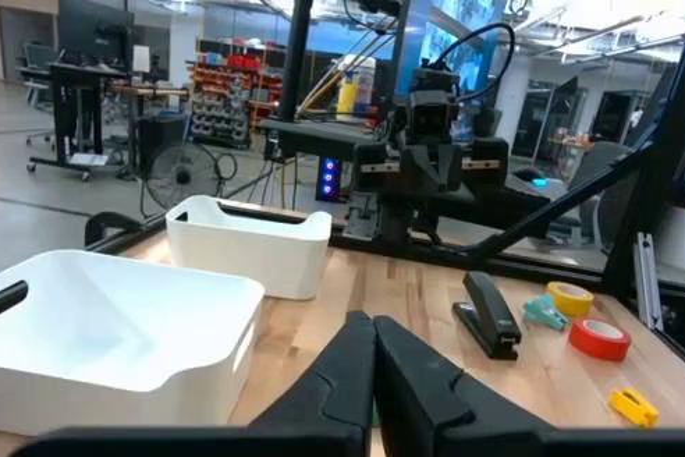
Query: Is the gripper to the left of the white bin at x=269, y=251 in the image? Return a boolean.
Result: False
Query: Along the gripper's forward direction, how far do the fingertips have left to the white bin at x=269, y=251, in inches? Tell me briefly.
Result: The white bin at x=269, y=251: 15.2 inches.
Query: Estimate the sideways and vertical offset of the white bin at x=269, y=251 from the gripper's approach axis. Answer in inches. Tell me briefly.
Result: Move 3.2 inches to the left and 4.6 inches down.
